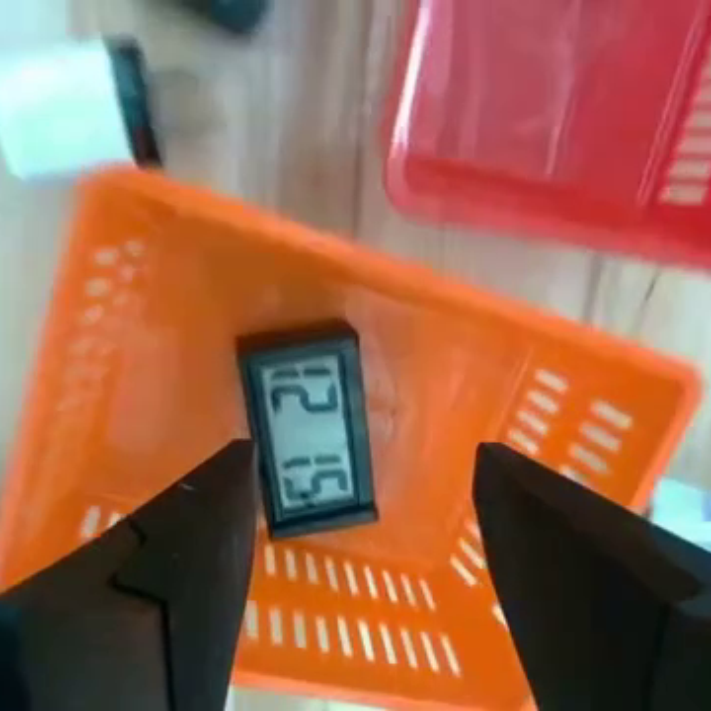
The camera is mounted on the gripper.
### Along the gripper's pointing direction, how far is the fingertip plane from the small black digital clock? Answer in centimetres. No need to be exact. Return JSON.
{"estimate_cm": 7}

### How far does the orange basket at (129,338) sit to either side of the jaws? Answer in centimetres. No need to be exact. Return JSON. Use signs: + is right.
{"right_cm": -6}

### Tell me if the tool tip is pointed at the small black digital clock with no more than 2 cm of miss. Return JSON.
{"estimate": false}

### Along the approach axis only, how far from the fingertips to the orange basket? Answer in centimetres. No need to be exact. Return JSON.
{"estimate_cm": 8}

